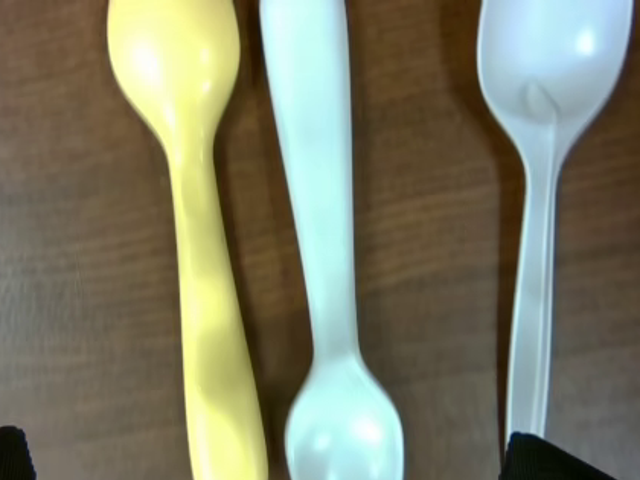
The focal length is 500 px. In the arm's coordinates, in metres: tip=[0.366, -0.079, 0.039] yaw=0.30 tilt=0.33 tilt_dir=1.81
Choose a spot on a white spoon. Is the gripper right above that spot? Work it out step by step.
White spoon: at (552, 46)
Where the gripper would land: (261, 374)
Error right in the image ≈ 0.072 m
Error up in the image ≈ 0.089 m
Image right, in the arm's axes = (cos(yaw), sin(yaw)) = (cos(0.30), sin(0.30)) = (0.955, 0.296)
Image up, in the arm's axes = (-sin(yaw), cos(yaw)) = (-0.296, 0.955)
Move = error right × image right + error up × image up = 0.072 × (0.955, 0.296) + 0.089 × (-0.296, 0.955) = (0.042, 0.106) m
New position = tip + move = (0.366, -0.079) + (0.042, 0.106) = (0.408, 0.027) m
Length of the move = √(0.042² + 0.106²) = 0.114 m
Lined up (within 0.02 m)? 0.114 ≥ 0.02, so no
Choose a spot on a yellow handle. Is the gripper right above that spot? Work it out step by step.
Yellow handle: at (227, 444)
Where the gripper would land: (261, 374)
Error right in the image ≈ -0.008 m
Error up in the image ≈ -0.017 m
Image right, in the arm's axes = (cos(yaw), sin(yaw)) = (cos(0.30), sin(0.30)) = (0.955, 0.296)
Image up, in the arm's axes = (-sin(yaw), cos(yaw)) = (-0.296, 0.955)
Move = error right × image right + error up × image up = -0.008 × (0.955, 0.296) + (-0.017) × (-0.296, 0.955) = (-0.003, -0.019) m
New position = tip + move = (0.366, -0.079) + (-0.003, -0.019) = (0.363, -0.098) m
Length of the move = √((-0.003)² + (-0.019)²) = 0.019 m
Lined up (within 0.02 m)? 0.019 < 0.02, so yes
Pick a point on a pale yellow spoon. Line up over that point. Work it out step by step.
Pale yellow spoon: at (172, 37)
Where the gripper would land: (261, 374)
Error right in the image ≈ -0.022 m
Error up in the image ≈ 0.091 m
Image right, in the arm's axes = (cos(yaw), sin(yaw)) = (cos(0.30), sin(0.30)) = (0.955, 0.296)
Image up, in the arm's axes = (-sin(yaw), cos(yaw)) = (-0.296, 0.955)
Move = error right × image right + error up × image up = -0.022 × (0.955, 0.296) + 0.091 × (-0.296, 0.955) = (-0.048, 0.080) m
New position = tip + move = (0.366, -0.079) + (-0.048, 0.080) = (0.318, 0.001) m
Length of the move = √((-0.048)² + 0.080²) = 0.093 m
Lined up before moving (within 0.02 m)? 0.093 ≥ 0.02, so no
